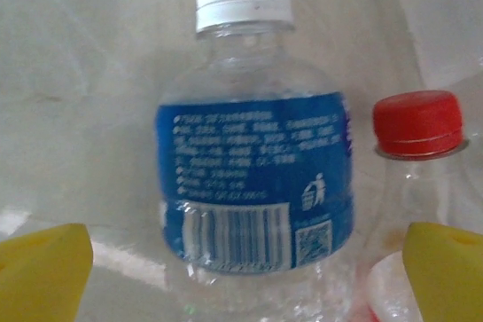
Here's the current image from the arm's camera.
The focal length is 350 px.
Q1. To end up at the red-capped bottle near column 417, row 127, should the blue-labelled bottle near column 253, row 180 be nudged left or right?
A1. Right

Q2. Will moving the gripper forward by 6cm overshoot the red-capped bottle near column 417, row 127 at the fingertips?
A2. Yes

Q3. In which vertical direction, as seen in the image, should the gripper move to get closer to the red-capped bottle near column 417, row 127?
A3. Up

